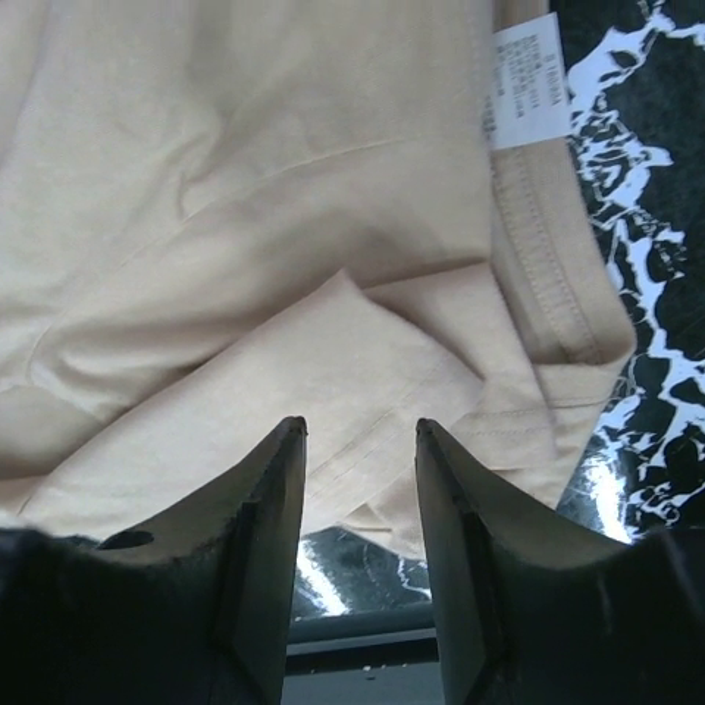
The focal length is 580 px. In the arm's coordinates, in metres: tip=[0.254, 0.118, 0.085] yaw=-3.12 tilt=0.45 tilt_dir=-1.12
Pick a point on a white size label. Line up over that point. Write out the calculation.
White size label: at (526, 106)
Spot straight below the gripper: (388, 351)
Gap right in the image ~ 0.038 m
Gap up in the image ~ 0.075 m
Image right, in the arm's axes = (cos(yaw), sin(yaw)) = (cos(-3.12), sin(-3.12)) = (-1.000, -0.022)
Image up, in the arm's axes = (-sin(yaw), cos(yaw)) = (0.022, -1.000)
Move = gap right * image right + gap up * image up = 0.038 * (-1.000, -0.022) + 0.075 * (0.022, -1.000) = (-0.036, -0.076) m
New position = tip + move = (0.254, 0.118) + (-0.036, -0.076) = (0.218, 0.042) m
Length of the move = sqrt((-0.036)**2 + (-0.076)**2) = 0.084 m
Lined up before moving (within 0.02 m)? 0.084 >= 0.02, so no
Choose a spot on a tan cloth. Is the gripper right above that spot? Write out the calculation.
Tan cloth: at (187, 223)
Spot straight below the gripper: (388, 351)
Gap right in the image ~ -0.073 m
Gap up in the image ~ 0.038 m
Image right, in the arm's axes = (cos(yaw), sin(yaw)) = (cos(-3.12), sin(-3.12)) = (-1.000, -0.022)
Image up, in the arm's axes = (-sin(yaw), cos(yaw)) = (0.022, -1.000)
Move = gap right * image right + gap up * image up = -0.073 * (-1.000, -0.022) + 0.038 * (0.022, -1.000) = (0.074, -0.036) m
New position = tip + move = (0.254, 0.118) + (0.074, -0.036) = (0.328, 0.082) m
Length of the move = sqrt(0.074**2 + (-0.036)**2) = 0.082 m
Lined up (within 0.02 m)? 0.082 >= 0.02, so no
